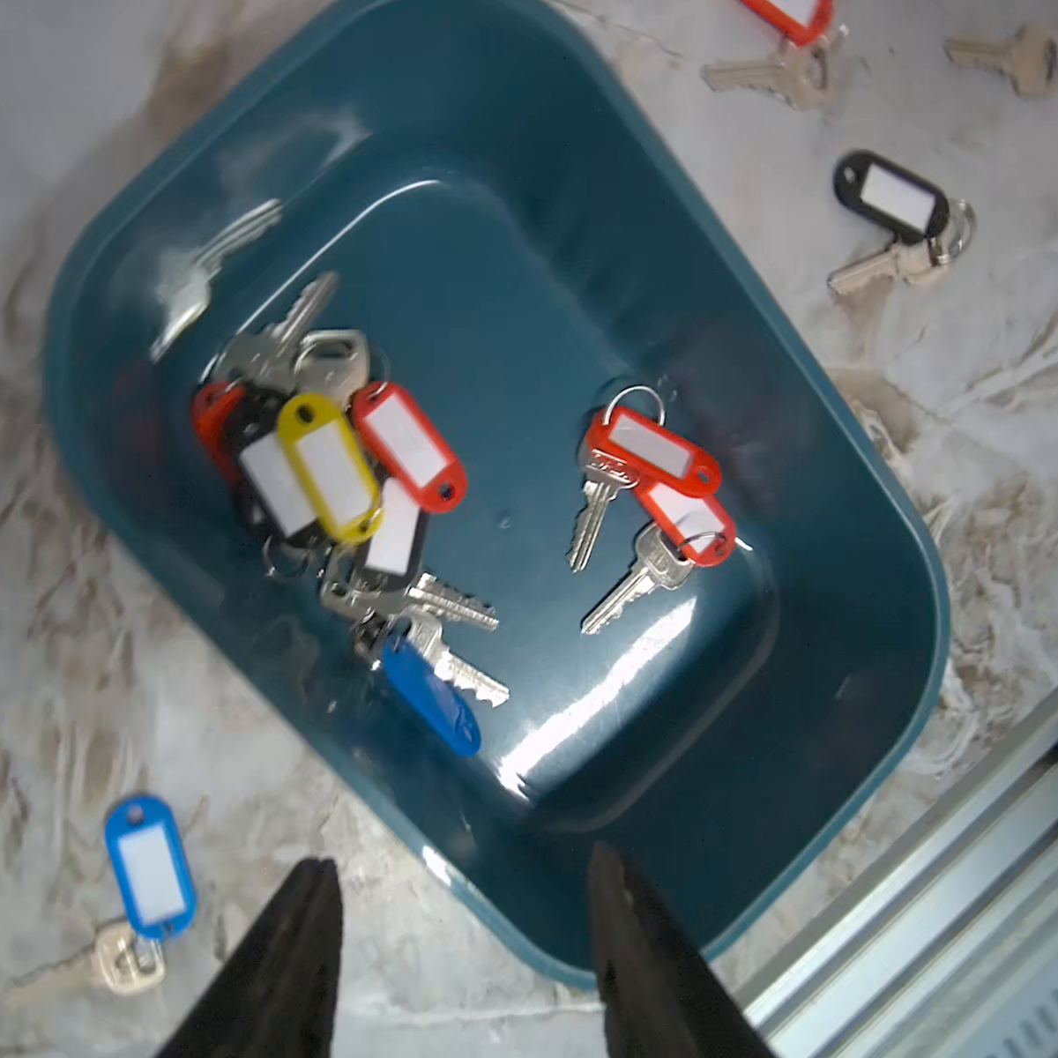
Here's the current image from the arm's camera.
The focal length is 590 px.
Horizontally in the image, the silver key at (1022, 56) is, relative to the red tag at (405, 443), to the right.
direction to move the silver key at (1022, 56) to reach the yellow tag at (323, 450), left or right: left
The red tag at (405, 443) lies, in relation to the black-tagged key at (893, 196), on the left side of it in the image.
